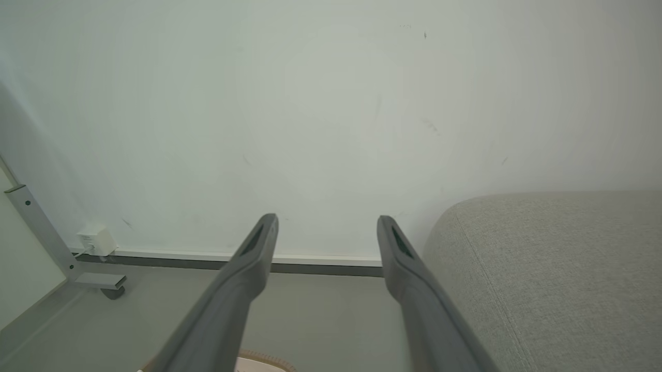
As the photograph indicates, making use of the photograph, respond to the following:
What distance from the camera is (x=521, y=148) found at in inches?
19.98

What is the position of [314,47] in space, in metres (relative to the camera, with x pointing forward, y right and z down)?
(0.480, -0.028, -0.311)

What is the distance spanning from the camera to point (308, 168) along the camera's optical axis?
611 millimetres

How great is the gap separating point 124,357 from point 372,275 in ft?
2.22

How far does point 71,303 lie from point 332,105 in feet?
3.31

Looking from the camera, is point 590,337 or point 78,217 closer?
point 590,337

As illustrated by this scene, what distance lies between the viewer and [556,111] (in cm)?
46.2

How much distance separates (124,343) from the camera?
634mm

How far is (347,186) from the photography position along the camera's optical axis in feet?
2.04

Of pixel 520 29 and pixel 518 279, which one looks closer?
pixel 518 279

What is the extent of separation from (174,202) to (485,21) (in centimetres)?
85.1

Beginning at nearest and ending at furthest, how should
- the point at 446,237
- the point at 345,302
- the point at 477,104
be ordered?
the point at 446,237 → the point at 477,104 → the point at 345,302

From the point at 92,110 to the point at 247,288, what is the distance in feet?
2.78

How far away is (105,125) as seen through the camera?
0.64m

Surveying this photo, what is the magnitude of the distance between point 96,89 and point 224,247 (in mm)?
527

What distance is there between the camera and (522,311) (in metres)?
0.24

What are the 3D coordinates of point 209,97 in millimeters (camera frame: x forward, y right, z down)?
(562, -270, -250)

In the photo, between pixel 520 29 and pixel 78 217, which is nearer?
pixel 520 29

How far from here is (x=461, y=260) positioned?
0.35m

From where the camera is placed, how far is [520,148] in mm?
509

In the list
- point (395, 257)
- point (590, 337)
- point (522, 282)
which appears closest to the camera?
point (395, 257)

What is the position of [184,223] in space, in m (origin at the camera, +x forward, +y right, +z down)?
(0.770, -0.446, 0.049)

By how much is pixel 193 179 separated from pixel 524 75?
786 mm
